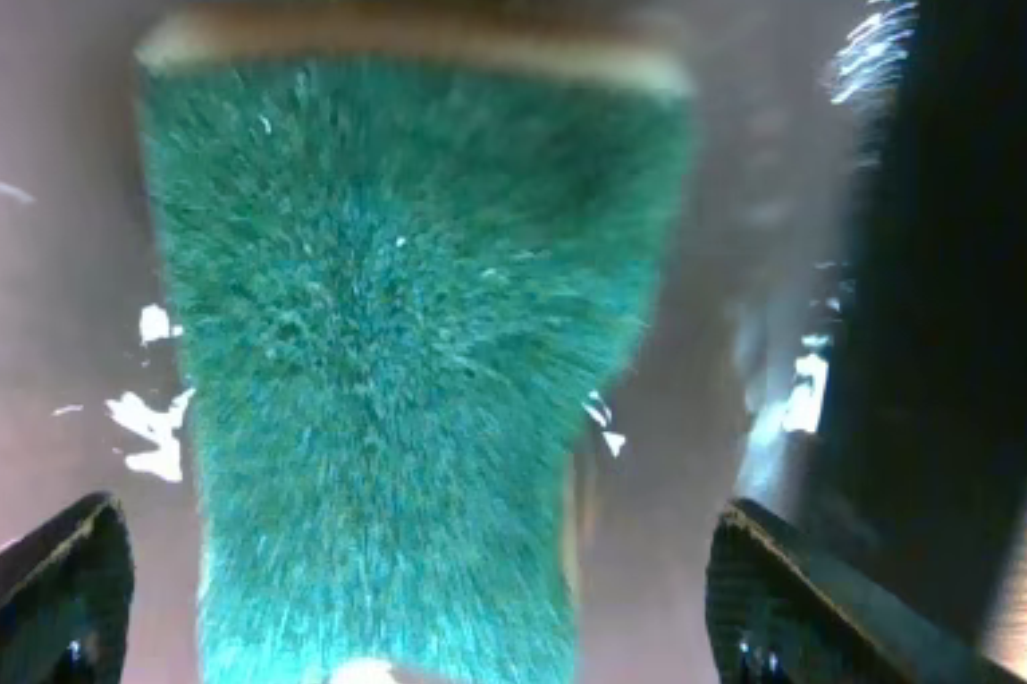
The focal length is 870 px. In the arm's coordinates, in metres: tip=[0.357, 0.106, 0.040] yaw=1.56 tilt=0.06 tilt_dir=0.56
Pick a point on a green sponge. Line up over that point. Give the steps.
Green sponge: pixel (414, 170)
Where the gripper would land: (410, 391)
Error right in the image: about 0.001 m
Error up in the image: about 0.031 m
Image right, in the arm's axes = (cos(yaw), sin(yaw)) = (cos(1.56), sin(1.56)) = (0.011, 1.000)
Image up, in the arm's axes = (-sin(yaw), cos(yaw)) = (-1.000, 0.011)
Move = error right * image right + error up * image up = 0.001 * (0.011, 1.000) + 0.031 * (-1.000, 0.011) = (-0.031, 0.001) m
Goal = tip + move = (0.357, 0.106) + (-0.031, 0.001) = (0.326, 0.107) m
Length of the move = sqrt((-0.031)^2 + 0.001^2) = 0.031 m
Lined up to begin with (within 0.02 m)? 0.031 >= 0.02, so no
